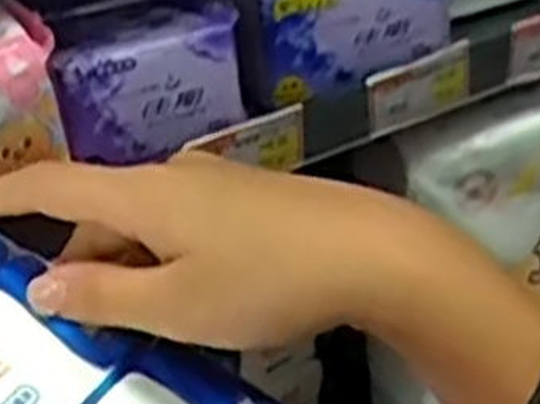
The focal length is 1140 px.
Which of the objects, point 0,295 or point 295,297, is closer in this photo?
point 295,297

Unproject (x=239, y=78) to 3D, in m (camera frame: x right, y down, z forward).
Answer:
(-0.016, -0.066, 0.607)

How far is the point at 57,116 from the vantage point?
0.541 metres

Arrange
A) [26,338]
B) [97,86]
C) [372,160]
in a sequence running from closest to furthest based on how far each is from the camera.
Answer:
[26,338], [97,86], [372,160]

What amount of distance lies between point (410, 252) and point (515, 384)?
4.7cm

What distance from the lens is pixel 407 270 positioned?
31.8 cm

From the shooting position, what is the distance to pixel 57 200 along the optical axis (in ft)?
1.168

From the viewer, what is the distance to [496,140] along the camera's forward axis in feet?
2.383

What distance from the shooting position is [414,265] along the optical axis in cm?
31.8

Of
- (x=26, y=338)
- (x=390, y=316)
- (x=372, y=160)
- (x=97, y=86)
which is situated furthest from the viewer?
(x=372, y=160)

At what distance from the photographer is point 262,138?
0.623 m

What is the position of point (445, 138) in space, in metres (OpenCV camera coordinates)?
(0.110, -0.040, 0.710)

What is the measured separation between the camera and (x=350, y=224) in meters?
0.330

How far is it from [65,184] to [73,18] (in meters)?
0.287

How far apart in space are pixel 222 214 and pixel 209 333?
35mm

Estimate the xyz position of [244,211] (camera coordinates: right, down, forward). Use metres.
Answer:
(-0.007, 0.003, 0.334)

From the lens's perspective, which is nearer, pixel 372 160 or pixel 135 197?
pixel 135 197

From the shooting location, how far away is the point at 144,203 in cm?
34.0

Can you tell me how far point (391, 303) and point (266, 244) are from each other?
0.131 feet

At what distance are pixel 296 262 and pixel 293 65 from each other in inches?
12.52

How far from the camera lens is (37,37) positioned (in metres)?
0.538

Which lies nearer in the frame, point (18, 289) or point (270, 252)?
point (270, 252)

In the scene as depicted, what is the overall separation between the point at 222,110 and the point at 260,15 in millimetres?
54
